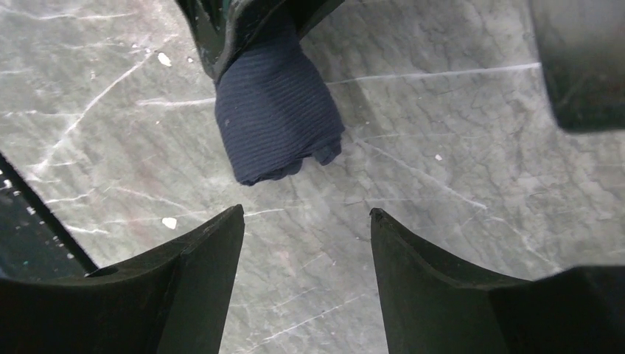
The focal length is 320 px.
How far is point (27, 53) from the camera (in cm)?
18.8
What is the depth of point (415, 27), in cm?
17.1
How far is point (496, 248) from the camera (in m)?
0.21
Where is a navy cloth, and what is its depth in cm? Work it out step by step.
Position in the image: (276, 112)
Edge pixels: (216, 117), (322, 80)
Apparent span = √((322 − 216)² + (117 − 80)²) = 112 px
Actual span ≈ 5.0 cm
Distance from the camera = focal length × actual span / apparent span = 320 × 5.0 / 112 = 14.3 cm
